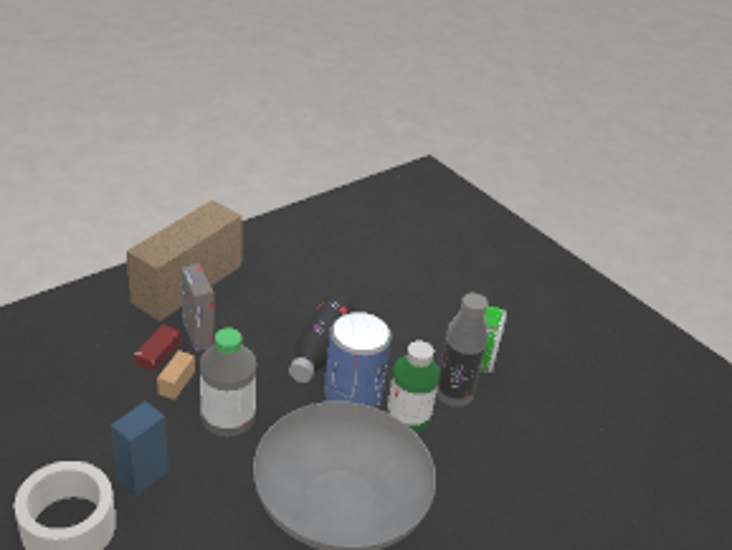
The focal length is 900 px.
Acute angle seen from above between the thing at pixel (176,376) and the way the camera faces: 15 deg
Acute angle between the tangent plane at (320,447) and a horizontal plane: 30 deg
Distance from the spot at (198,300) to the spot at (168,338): 81 mm
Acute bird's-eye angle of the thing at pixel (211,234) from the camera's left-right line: 54 deg
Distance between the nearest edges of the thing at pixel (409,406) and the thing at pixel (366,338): 11 mm
